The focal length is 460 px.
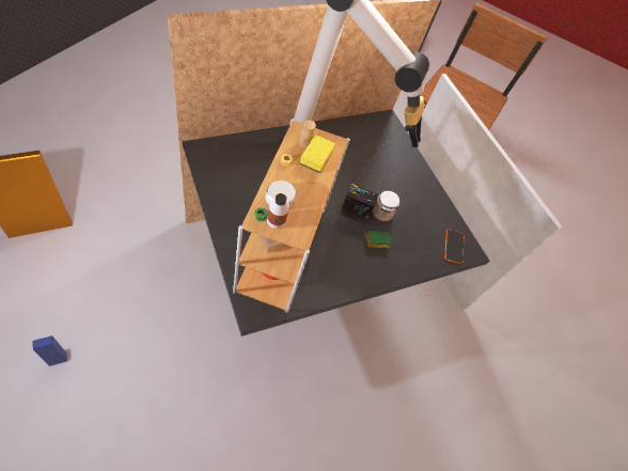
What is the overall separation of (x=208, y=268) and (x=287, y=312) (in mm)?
861

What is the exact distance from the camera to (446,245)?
182.5cm

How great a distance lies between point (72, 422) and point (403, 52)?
1.861 meters

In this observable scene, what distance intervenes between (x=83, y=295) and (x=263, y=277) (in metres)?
1.031

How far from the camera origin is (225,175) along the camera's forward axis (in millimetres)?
1818

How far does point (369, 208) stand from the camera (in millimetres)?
1789

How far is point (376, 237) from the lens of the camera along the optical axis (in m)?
1.754

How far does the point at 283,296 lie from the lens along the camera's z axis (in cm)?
157.7

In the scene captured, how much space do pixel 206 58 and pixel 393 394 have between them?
164.0 cm

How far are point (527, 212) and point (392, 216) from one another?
552 mm

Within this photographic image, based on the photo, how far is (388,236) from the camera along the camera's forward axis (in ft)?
5.796

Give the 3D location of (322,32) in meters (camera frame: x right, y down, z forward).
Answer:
(0.026, -0.654, 1.458)

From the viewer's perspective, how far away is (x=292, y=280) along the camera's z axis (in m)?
1.391

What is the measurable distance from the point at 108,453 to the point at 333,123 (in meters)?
1.673

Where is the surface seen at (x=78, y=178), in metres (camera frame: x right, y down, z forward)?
(-1.280, -0.308, 2.423)

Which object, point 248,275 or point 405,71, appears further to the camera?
point 248,275

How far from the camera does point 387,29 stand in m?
1.387

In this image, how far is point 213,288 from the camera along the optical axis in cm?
223.2

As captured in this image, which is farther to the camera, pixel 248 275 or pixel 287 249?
pixel 248 275

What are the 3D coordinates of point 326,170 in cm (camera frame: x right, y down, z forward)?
(3.8, -19.8, 138.6)
